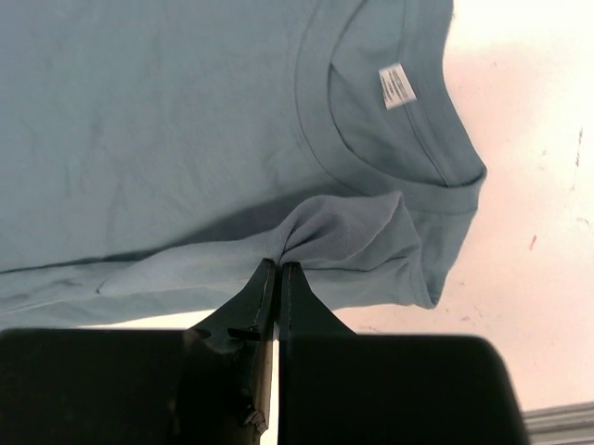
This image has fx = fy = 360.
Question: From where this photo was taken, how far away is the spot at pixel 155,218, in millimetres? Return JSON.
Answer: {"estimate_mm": 292}

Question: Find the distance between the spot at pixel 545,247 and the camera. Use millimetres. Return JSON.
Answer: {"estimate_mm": 282}

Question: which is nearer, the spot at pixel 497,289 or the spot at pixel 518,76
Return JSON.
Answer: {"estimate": "spot at pixel 518,76"}

